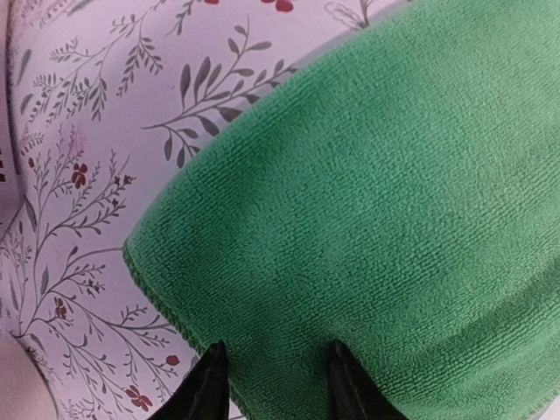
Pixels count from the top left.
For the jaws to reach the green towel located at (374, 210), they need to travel 1.1 inches right, 2.0 inches up and 0.5 inches forward.
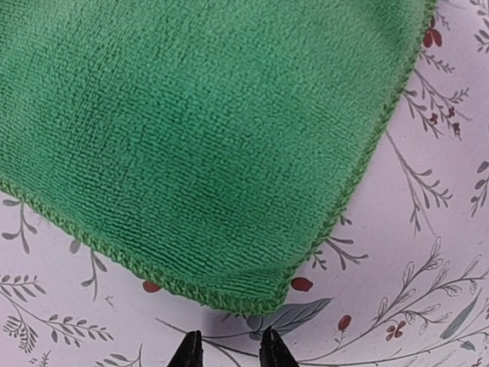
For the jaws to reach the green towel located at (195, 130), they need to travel 0.4 inches left, 2.8 inches up and 0.4 inches forward.
